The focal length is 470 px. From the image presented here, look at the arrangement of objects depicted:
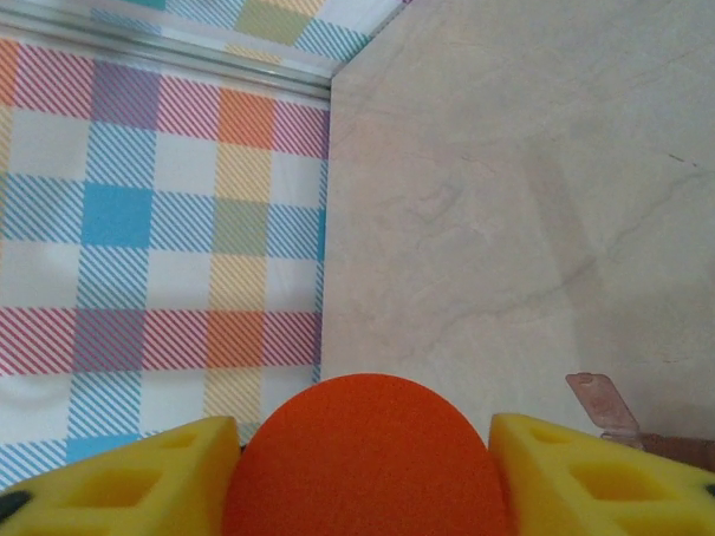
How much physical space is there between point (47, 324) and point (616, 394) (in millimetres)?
657

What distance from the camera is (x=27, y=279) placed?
23.60 inches

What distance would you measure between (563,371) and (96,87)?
68.5cm

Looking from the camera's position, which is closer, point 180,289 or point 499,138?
point 499,138

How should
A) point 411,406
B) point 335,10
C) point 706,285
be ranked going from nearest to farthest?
point 411,406, point 706,285, point 335,10

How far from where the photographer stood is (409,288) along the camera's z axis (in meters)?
0.503

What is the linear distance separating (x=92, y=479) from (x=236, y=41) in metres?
0.713

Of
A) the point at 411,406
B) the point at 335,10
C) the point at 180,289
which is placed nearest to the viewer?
the point at 411,406

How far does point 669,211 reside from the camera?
0.871ft

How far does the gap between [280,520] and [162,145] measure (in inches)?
27.49

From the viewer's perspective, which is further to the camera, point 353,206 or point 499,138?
point 353,206

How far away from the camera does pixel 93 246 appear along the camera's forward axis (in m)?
0.636

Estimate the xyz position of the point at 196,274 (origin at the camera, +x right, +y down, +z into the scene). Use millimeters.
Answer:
(-242, 10, 697)

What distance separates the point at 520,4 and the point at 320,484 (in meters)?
0.417

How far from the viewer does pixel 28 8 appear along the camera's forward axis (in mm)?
591

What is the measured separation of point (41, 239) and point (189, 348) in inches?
9.69

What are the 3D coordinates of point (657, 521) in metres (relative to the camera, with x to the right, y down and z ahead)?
(0.037, 0.031, 0.058)

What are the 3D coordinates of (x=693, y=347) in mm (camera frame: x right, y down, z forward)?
(181, 43, 250)

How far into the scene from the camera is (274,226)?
2.476ft

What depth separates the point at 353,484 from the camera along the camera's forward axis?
8.1 cm

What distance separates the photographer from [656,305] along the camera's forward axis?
26.9cm

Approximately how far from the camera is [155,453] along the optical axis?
7.4 cm

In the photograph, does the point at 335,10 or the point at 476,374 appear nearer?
the point at 476,374
